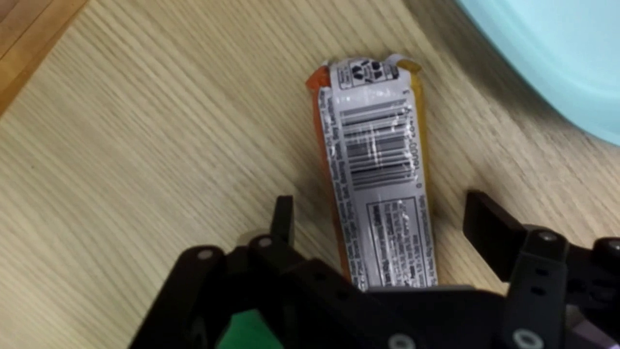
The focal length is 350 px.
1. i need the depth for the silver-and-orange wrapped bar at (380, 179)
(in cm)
Roughly 13.7 cm.
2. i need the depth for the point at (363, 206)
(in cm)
Roughly 14.1 cm.
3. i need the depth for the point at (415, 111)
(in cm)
Roughly 12.9 cm.
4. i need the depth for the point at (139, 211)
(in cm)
Roughly 18.4 cm.
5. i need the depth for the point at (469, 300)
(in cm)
Roughly 8.9 cm.
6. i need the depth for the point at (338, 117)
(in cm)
Roughly 13.3 cm.
